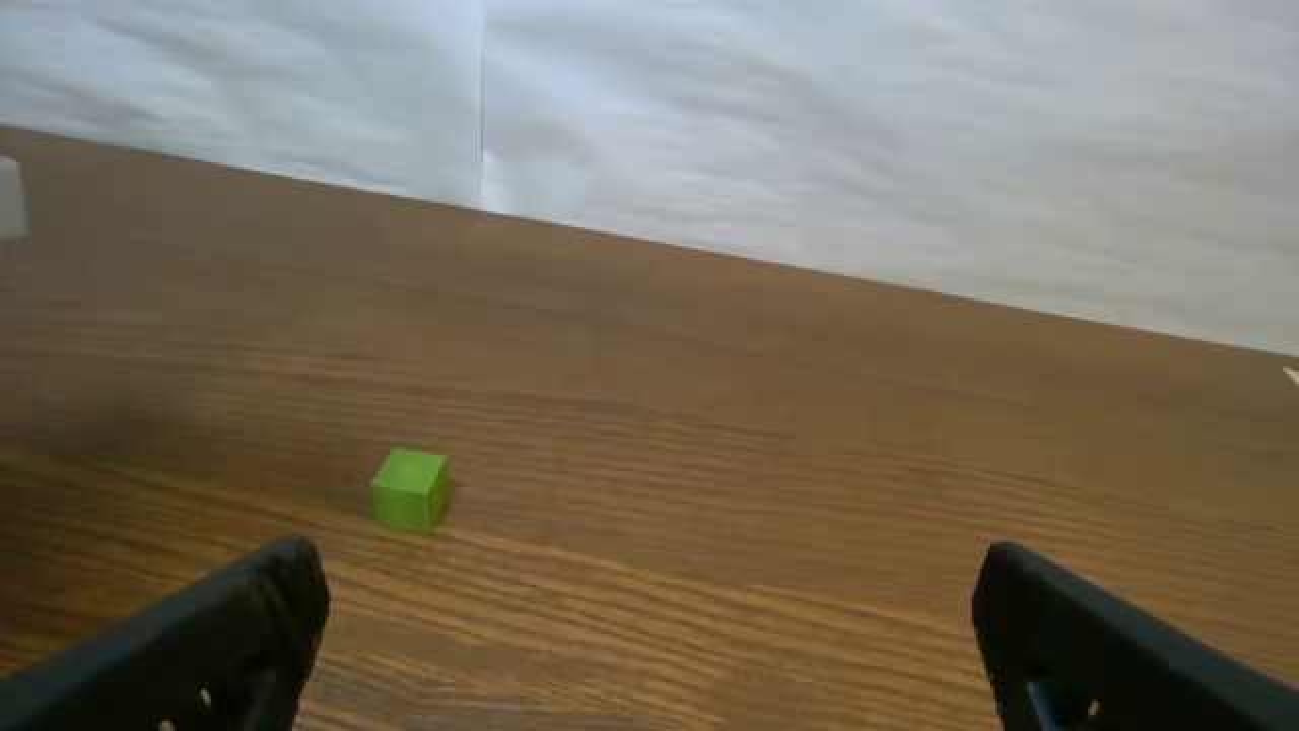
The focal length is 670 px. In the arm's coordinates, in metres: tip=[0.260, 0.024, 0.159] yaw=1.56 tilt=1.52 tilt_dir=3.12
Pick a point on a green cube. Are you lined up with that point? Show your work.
Green cube: at (408, 484)
Going straight down, the gripper lands: below the picture
Error right in the picture ≈ -0.095 m
Error up in the picture ≈ 0.164 m
Picture right, in the arm's axes = (cos(yaw), sin(yaw)) = (cos(1.56), sin(1.56)) = (0.011, 1.000)
Picture up, in the arm's axes = (-sin(yaw), cos(yaw)) = (-1.000, 0.011)
Move = error right · picture right + error up · picture up = -0.095 · (0.011, 1.000) + 0.164 · (-1.000, 0.011) = (-0.165, -0.093) m
Goal = tip + move = (0.260, 0.024) + (-0.165, -0.093) = (0.095, -0.069) m
Distance to move = √((-0.165)² + (-0.093)²) = 0.189 m
Lined up (within 0.02 m)? 0.189 ≥ 0.02, so no
